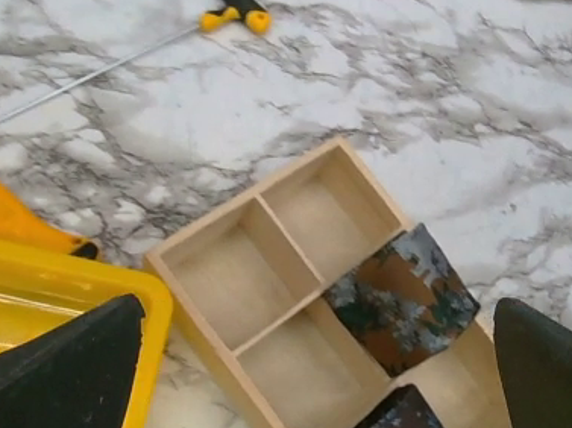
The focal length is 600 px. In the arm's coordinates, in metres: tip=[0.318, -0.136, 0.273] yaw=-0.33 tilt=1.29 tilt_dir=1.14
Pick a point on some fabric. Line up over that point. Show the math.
Fabric: pixel (404, 304)
Where the gripper would land: (193, 418)
Gap right in the picture ~ 0.107 m
Gap up in the picture ~ 0.059 m
Picture right, in the arm's axes = (cos(yaw), sin(yaw)) = (cos(-0.33), sin(-0.33)) = (0.946, -0.324)
Picture up, in the arm's axes = (-sin(yaw), cos(yaw)) = (0.324, 0.946)
Move = gap right * picture right + gap up * picture up = 0.107 * (0.946, -0.324) + 0.059 * (0.324, 0.946) = (0.120, 0.021) m
New position = tip + move = (0.318, -0.136) + (0.120, 0.021) = (0.438, -0.115) m
Distance to move = sqrt(0.120**2 + 0.021**2) = 0.122 m
Lined up already (within 0.02 m)? 0.122 >= 0.02, so no
